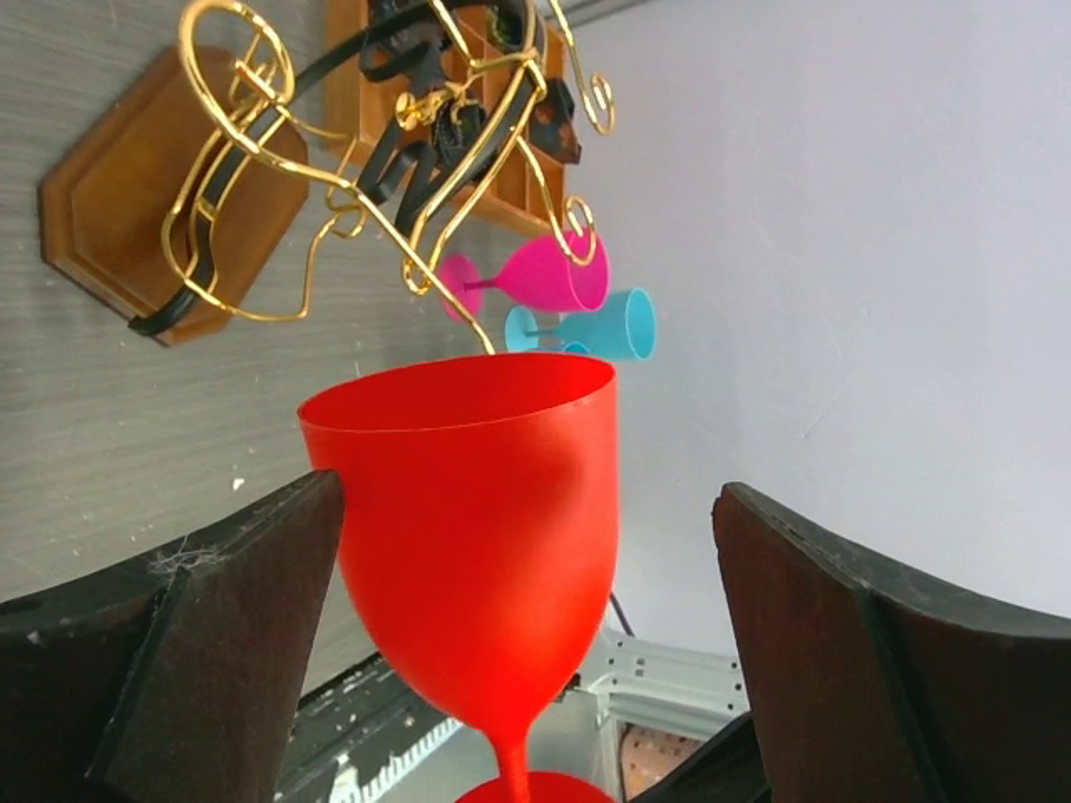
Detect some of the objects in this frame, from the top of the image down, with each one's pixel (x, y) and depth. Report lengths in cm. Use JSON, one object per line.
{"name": "wooden box", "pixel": [353, 104], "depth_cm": 55.6}
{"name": "pink plastic goblet", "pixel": [539, 276], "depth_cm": 63.9}

